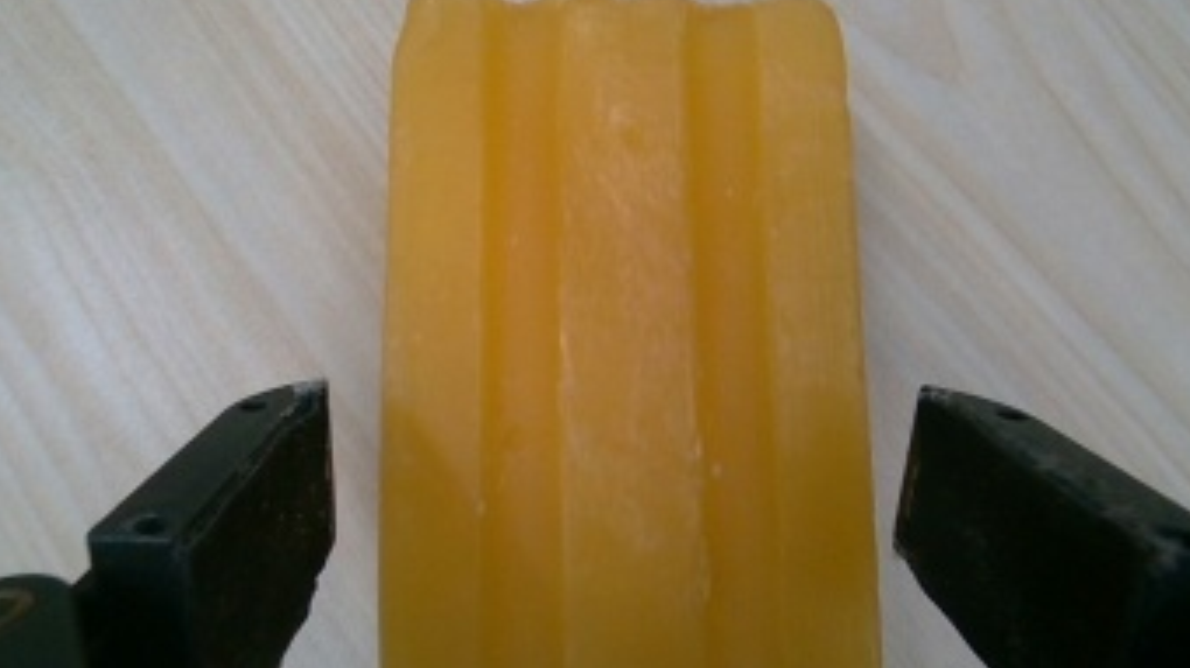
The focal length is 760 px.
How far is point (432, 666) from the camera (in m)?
0.104
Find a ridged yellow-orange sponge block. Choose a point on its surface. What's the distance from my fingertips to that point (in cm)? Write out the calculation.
Where the fingertips would meet: pixel (601, 411), depth ≈ 11.2 cm
Ridged yellow-orange sponge block: pixel (624, 351), depth ≈ 11.1 cm
Ahead = object depth - fingertip depth = 11.1 - 11.2 = -0.1 cm
Right of the fingertips ≈ 0.3 cm
Down from the fingertips ≈ -0.9 cm
Distance = √(ahead² + right² + down²) = √((-0.1)² + 0.3² + (-0.9)²) = 1.0 cm
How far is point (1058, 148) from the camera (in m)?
0.148
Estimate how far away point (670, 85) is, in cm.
11.7
